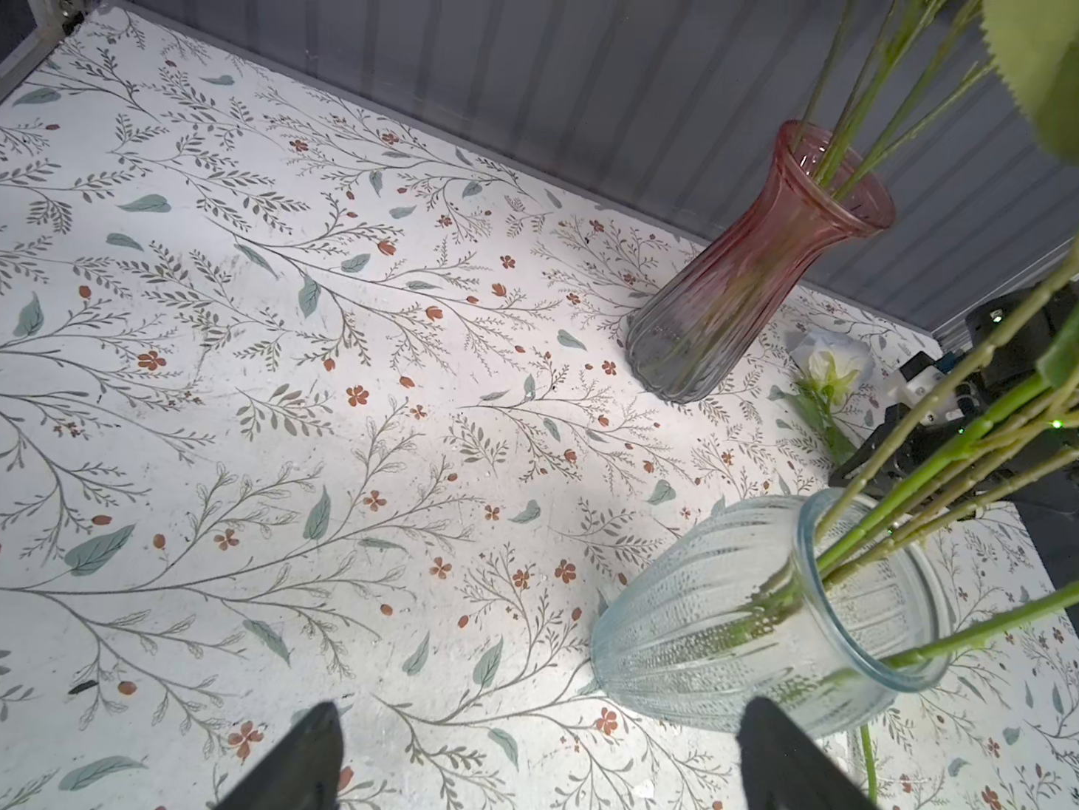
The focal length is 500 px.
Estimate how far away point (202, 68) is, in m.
0.458
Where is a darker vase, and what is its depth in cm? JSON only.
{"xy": [696, 327], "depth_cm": 42.6}
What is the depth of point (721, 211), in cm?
66.7
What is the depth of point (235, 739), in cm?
25.8
